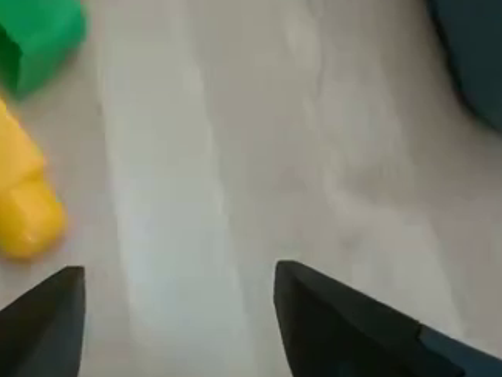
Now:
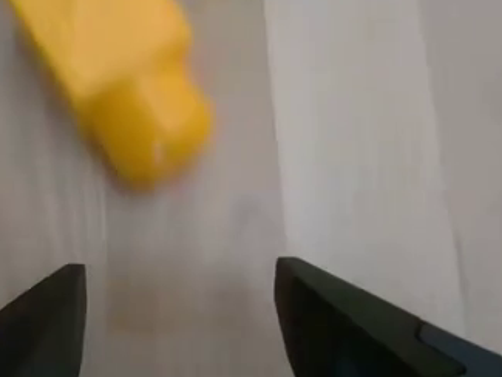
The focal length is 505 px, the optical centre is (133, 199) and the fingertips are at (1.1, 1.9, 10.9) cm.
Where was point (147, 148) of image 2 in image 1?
[21, 240]
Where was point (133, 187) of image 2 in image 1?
[16, 266]
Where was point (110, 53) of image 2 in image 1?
out of view
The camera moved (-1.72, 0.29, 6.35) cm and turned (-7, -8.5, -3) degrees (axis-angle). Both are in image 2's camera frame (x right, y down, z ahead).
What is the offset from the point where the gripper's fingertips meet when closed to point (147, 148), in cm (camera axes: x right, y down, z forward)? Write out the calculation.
Same point in image 1: (21, 240)
Lens distortion: small
Without the rotation = (21, 240) rotated by (7, 8.5, 3) degrees = (97, 174)
Parallax in x = 97 − 147 = -50 px
Pixels from centre = 97 − 133 = -36 px
Depth = (focal length × move right − pixels from centre × move ahead) ÷ parallax = (505 × (-1.72) − (-36) × 6.35) ÷ (-50) = (-868.6 − (-228.6)) ÷ (-50) = -640 ÷ (-50) = 12.8 cm
Right of the camera = (x − centre x) × depth ÷ focal length = (147 − 133) × 12.8 ÷ 505 = 0.4 cm
Down from the camera = (y − centre y) × depth ÷ focal length = (148 − 199) × 12.8 ÷ 505 = -1.3 cm
Offset = (right, down, depth) − fingertips = (0.4, -1.3, 12.8) − (1.1, 1.9, 10.9) = (-0.7, -3.2, 1.9) cm
Is that point where the fingertips would close? no
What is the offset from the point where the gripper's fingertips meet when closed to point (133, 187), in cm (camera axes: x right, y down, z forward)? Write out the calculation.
Same point in image 1: (16, 266)
Lens distortion: small
Without the rotation = (16, 266) rotated by (7, 8.5, 3) degrees = (92, 199)
Parallax in x = 92 − 133 = -41 px
Pixels from centre = 92 − 133 = -41 px
Depth = (focal length × move right − pixels from centre × move ahead) ÷ parallax = (505 × (-1.72) − (-41) × 6.35) ÷ (-41) = (-868.6 − (-260.35)) ÷ (-41) = -608.25 ÷ (-41) = 14.8 cm
Right of the camera = (x − centre x) × depth ÷ focal length = (133 − 133) × 14.8 ÷ 505 = 0.0 cm
Down from the camera = (y − centre y) × depth ÷ focal length = (187 − 199) × 14.8 ÷ 505 = -0.4 cm
Offset = (right, down, depth) − fingertips = (0.0, -0.4, 14.8) − (1.1, 1.9, 10.9) = (-1.1, -2.3, 3.9) cm
Is that point where the fingertips would close? no
